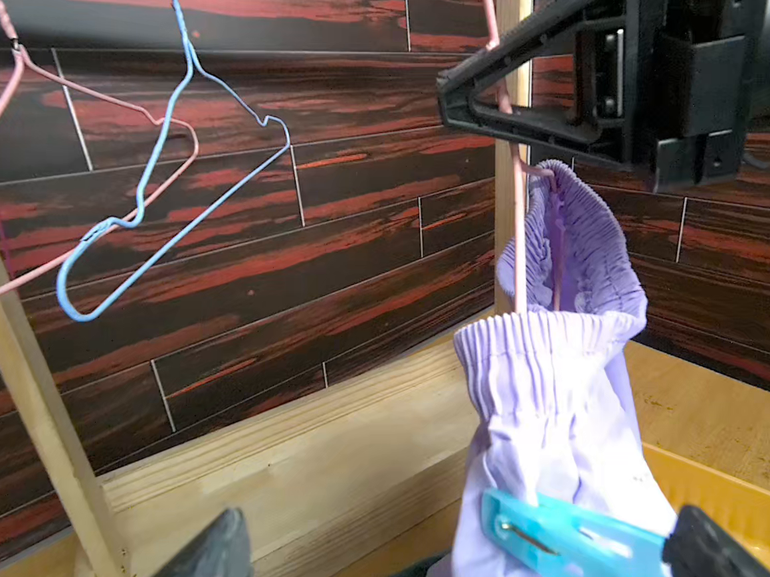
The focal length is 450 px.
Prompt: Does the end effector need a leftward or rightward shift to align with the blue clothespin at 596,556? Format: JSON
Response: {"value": "right"}

